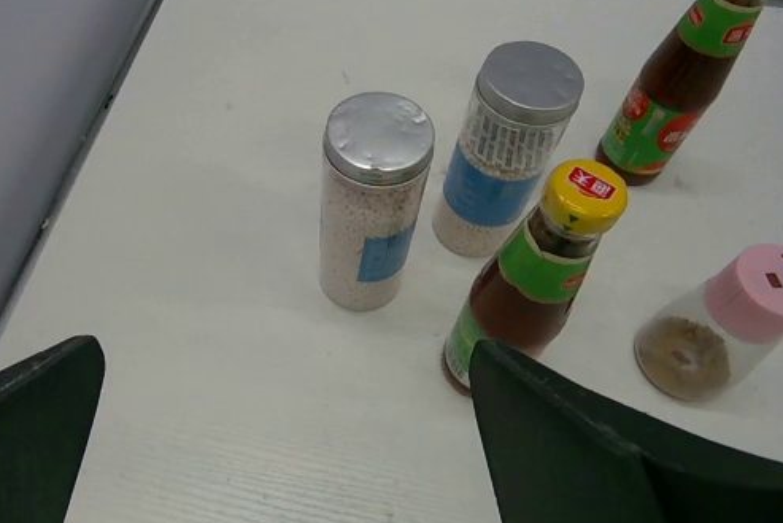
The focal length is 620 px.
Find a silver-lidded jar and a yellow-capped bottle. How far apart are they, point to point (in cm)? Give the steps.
Silver-lidded jar: at (377, 140), depth ≈ 31.4 cm
Yellow-capped bottle: at (682, 78), depth ≈ 40.6 cm
Offset in the image plane ≈ 22.2 cm
Depth offset = 40.6 − 31.4 = 9.2 cm
Straight-line distance = √(offset in the image plane² + depth offset²) = √(22.2² + 9.2²) = 24.0 cm
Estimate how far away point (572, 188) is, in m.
0.251
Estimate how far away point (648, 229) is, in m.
0.469
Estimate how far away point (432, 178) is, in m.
0.493
